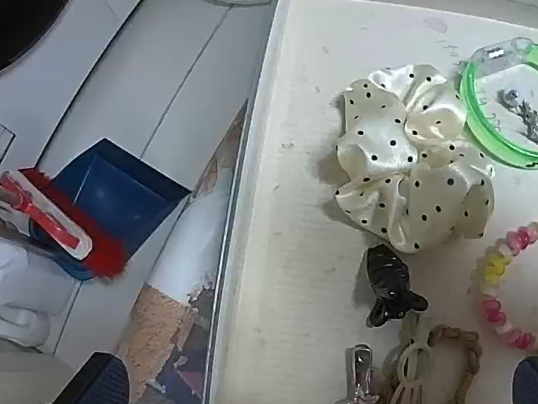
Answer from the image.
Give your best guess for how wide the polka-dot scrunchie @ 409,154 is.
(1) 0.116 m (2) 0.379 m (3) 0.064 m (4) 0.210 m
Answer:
3
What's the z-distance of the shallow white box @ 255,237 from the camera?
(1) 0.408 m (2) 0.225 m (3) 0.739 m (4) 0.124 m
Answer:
2
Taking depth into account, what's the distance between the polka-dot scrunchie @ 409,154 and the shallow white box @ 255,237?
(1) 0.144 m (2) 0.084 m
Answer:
2
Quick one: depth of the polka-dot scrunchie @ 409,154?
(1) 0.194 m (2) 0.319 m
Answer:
1
